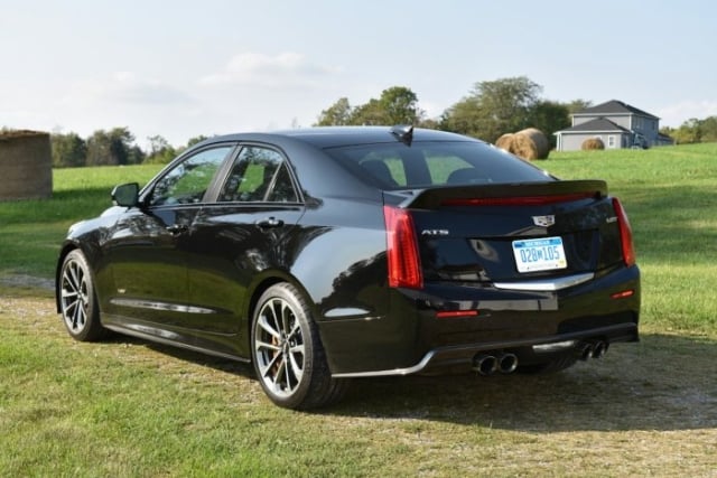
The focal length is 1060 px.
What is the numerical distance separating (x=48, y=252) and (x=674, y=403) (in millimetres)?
12033

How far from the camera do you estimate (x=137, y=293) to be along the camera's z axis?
726 centimetres

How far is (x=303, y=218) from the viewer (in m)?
5.73

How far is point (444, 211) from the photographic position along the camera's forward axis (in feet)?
17.4

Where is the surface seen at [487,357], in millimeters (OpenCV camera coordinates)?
(648, 595, 5289)

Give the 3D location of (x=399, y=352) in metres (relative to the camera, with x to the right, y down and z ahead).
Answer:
(0.20, 0.56, 5.22)

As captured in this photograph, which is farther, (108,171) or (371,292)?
(108,171)

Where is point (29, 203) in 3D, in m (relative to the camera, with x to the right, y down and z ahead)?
(-9.11, -0.99, 29.27)

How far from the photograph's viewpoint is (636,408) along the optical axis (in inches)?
230

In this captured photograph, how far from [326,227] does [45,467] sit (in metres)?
1.85

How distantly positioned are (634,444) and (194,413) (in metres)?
2.27

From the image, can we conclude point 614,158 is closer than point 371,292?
No

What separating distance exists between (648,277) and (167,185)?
592 centimetres

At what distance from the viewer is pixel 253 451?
16.1 ft

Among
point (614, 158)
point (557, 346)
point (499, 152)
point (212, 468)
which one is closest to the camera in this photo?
point (212, 468)

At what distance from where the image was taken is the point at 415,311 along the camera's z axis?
515 cm

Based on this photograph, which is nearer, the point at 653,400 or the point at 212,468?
the point at 212,468

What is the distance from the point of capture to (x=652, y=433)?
17.3 feet

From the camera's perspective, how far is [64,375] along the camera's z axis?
6613 mm

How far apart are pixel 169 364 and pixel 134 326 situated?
40 centimetres

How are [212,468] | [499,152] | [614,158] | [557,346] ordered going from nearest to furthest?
[212,468]
[557,346]
[499,152]
[614,158]

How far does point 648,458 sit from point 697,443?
16.0 inches

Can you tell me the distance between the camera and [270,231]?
591 centimetres
